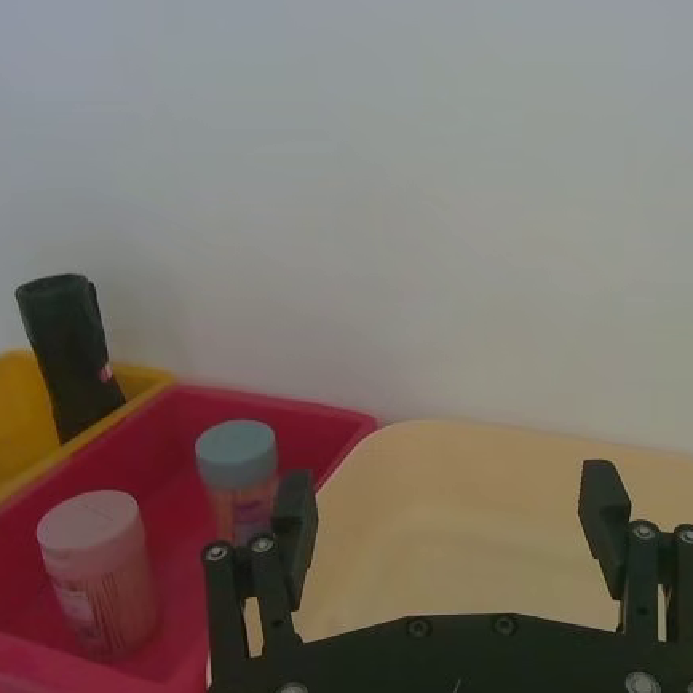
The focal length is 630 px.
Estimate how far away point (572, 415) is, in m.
0.412
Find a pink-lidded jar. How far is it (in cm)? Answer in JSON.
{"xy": [91, 538], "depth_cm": 31.7}
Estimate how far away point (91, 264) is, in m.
0.512
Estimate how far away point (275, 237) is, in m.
0.438
